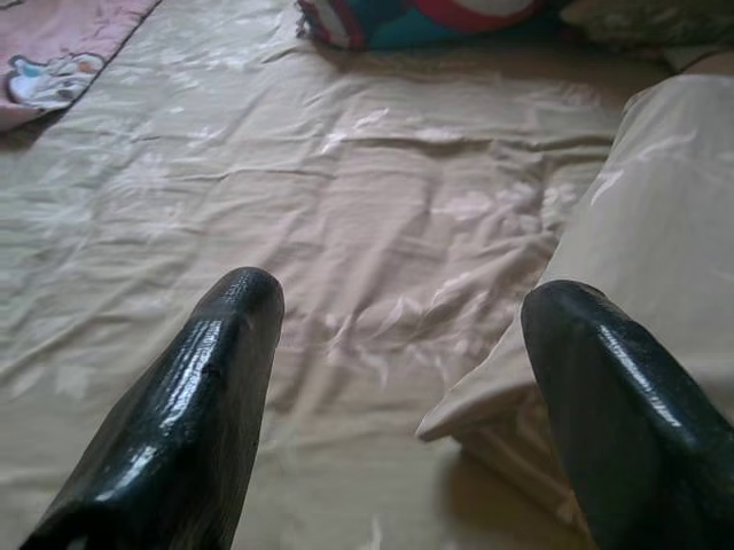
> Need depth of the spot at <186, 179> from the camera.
about 0.614 meters
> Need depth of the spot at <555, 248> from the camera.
about 0.542 meters
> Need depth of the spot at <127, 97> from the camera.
about 0.742 meters
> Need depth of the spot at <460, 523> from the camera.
about 0.348 meters
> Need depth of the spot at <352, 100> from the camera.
about 0.745 meters
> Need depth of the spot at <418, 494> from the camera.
about 0.361 meters
